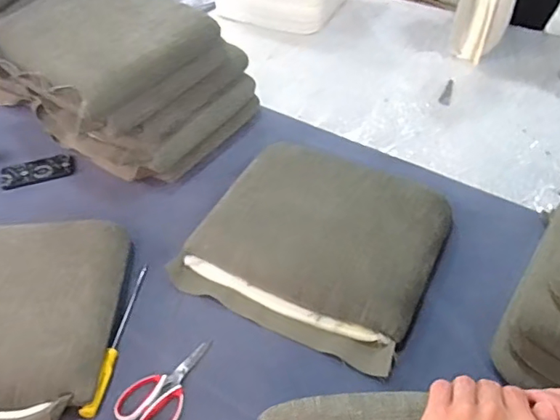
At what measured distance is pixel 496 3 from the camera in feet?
6.061

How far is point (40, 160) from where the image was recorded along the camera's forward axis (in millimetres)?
1299

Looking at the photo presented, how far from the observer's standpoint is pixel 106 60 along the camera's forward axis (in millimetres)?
1062

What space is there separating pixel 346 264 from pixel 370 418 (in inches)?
22.49

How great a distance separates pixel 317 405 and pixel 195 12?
990 mm

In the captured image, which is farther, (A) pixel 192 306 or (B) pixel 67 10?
(B) pixel 67 10

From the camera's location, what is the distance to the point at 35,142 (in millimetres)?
1336

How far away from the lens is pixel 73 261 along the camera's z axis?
959mm

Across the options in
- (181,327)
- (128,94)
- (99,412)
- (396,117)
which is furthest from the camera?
(396,117)

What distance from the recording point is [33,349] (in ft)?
2.731

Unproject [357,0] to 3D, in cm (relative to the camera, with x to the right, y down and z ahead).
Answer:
(36.3, -97.8, 242.3)

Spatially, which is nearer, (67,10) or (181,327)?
(181,327)

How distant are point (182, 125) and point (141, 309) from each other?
46.1cm

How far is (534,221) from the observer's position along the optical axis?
1.116 m

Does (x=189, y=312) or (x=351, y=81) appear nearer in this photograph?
(x=189, y=312)

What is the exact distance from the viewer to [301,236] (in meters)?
1.005

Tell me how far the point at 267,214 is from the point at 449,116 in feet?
3.104

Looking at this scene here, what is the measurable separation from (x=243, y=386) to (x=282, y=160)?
0.490 meters

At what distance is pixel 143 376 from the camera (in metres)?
0.874

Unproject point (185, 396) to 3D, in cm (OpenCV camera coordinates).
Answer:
(-15.5, 30.5, 84.5)

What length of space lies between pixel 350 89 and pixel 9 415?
1.469 meters

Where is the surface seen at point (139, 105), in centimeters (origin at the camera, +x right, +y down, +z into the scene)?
(-30.4, -22.6, 111.1)

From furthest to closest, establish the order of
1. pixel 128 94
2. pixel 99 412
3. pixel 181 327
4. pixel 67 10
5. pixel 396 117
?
pixel 396 117 → pixel 67 10 → pixel 128 94 → pixel 181 327 → pixel 99 412
